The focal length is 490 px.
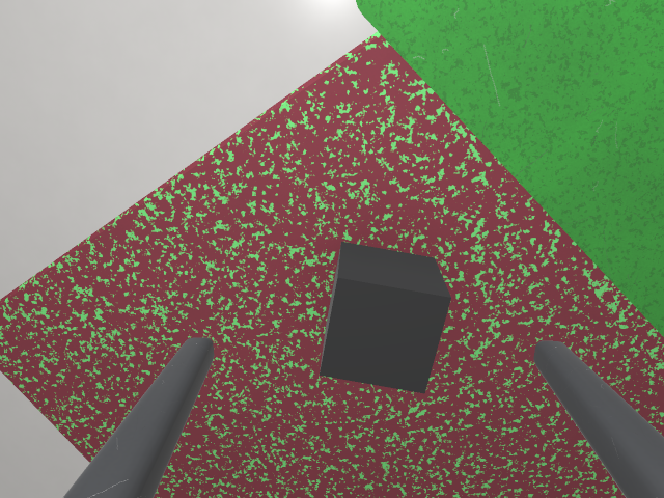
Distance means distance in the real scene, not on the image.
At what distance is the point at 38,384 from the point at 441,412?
0.700ft

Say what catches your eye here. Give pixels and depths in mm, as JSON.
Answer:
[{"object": "cube", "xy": [384, 317], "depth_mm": 189}]

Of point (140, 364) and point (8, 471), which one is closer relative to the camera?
point (140, 364)

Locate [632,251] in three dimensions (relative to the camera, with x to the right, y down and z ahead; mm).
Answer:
(135, 1, 220)

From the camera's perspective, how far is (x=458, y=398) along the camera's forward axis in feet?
0.822

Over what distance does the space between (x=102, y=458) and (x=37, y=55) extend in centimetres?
93.8

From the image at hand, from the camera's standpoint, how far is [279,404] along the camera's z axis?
257 mm

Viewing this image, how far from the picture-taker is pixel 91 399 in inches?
10.34

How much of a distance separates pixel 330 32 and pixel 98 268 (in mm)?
663

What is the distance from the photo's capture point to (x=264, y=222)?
0.738ft

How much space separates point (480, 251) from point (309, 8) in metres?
0.678

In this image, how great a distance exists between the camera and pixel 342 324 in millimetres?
191

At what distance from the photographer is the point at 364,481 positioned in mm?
271

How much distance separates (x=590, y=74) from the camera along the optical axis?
0.197 m

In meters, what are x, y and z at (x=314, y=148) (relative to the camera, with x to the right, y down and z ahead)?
(-0.007, -0.044, 0.213)

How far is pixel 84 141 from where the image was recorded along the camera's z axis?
2.832 feet

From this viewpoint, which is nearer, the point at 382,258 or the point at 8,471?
the point at 382,258

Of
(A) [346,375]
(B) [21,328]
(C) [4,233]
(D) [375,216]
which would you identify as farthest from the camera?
(C) [4,233]
